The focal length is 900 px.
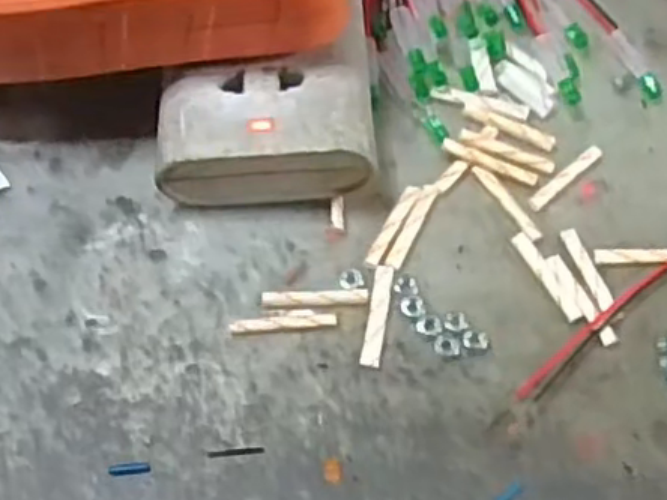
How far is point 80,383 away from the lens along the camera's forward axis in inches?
9.67

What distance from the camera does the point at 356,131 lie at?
25.5 centimetres

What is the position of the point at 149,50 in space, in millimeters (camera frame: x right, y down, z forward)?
(-52, -56, 252)

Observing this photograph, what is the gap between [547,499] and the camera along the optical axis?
9.32 inches

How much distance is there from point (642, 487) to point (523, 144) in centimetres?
10.8

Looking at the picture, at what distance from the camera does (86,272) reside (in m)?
0.26

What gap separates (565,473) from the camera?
0.787 feet

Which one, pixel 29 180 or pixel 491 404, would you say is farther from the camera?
pixel 29 180

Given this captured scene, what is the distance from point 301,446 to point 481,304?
67mm

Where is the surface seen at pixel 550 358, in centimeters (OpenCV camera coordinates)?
(6.0, 3.0, 25.5)

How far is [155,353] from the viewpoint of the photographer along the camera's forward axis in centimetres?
25.1

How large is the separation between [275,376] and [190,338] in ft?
0.09

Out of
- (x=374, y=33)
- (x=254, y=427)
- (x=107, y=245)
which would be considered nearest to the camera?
(x=254, y=427)

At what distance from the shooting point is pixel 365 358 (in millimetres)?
252

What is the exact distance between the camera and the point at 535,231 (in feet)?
0.89

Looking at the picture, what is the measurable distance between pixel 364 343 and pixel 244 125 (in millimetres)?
70

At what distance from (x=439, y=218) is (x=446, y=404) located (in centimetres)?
5.9

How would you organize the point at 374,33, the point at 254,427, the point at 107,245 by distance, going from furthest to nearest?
the point at 374,33
the point at 107,245
the point at 254,427

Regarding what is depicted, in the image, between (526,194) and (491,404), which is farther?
(526,194)

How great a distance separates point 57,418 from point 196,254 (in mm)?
62

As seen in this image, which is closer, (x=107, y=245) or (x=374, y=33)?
(x=107, y=245)

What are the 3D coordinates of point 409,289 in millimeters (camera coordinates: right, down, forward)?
(22, 11, 262)

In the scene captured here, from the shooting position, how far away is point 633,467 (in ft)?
0.79
